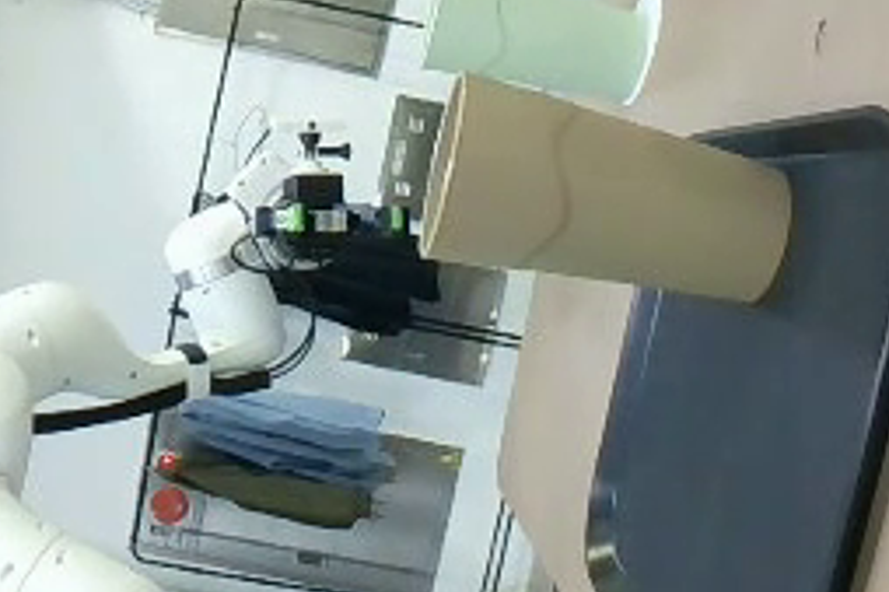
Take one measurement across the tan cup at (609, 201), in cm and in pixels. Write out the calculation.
True size ≈ 7.1 cm
Edges: (599, 279), (621, 119)
Size in the image = sqrt((621 - 599)^2 + (279 - 119)^2) = 162 px
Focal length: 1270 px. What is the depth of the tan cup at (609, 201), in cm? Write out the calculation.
Distance from the camera = focal length * true size / size in the image = 1270 * 7.1 / 162 = 55.7 cm
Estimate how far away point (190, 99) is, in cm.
421.1
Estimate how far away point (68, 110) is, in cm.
415.8
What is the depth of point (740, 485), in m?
0.56
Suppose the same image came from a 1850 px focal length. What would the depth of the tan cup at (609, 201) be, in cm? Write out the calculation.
Distance from the camera = focal length * true size / size in the image = 1850 * 7.1 / 162 = 81.1 cm
